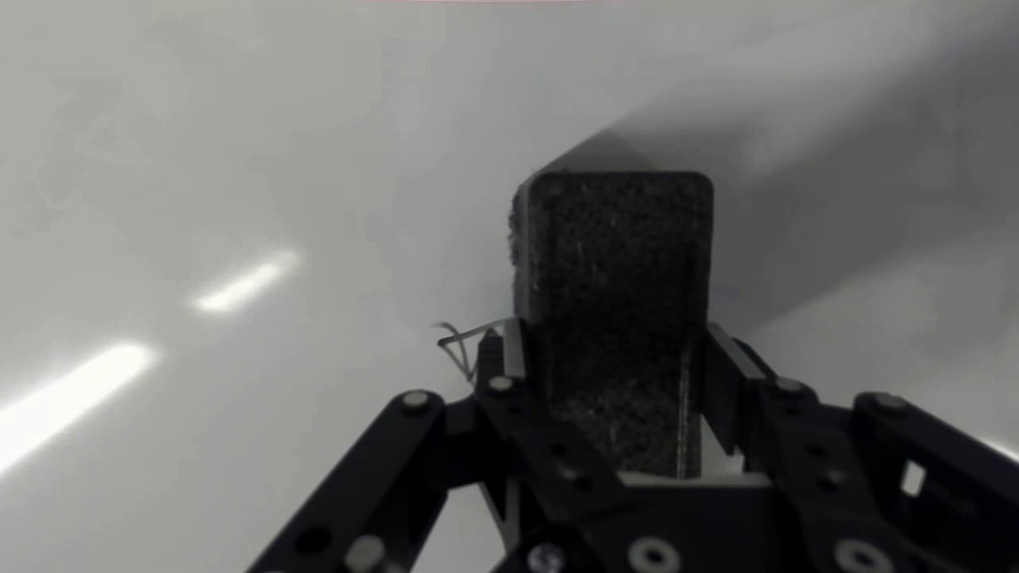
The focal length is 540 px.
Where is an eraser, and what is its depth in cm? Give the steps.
Location: (621, 247)
Opposite edges: (526, 324), (704, 325)
Apparent size = sqrt((704 - 526)^2 + (325 - 324)^2) = 178 px
Real size ≈ 4.9 cm
Depth = focal length * real size / apparent size = 540 * 4.9 / 178 = 14.9 cm
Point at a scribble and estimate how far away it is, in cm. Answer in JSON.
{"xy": [459, 339], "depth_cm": 20.2}
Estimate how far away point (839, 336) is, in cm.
20.1
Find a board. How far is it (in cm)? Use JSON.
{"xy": [318, 160], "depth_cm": 18.6}
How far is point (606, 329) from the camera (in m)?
0.150
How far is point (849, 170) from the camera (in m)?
0.186
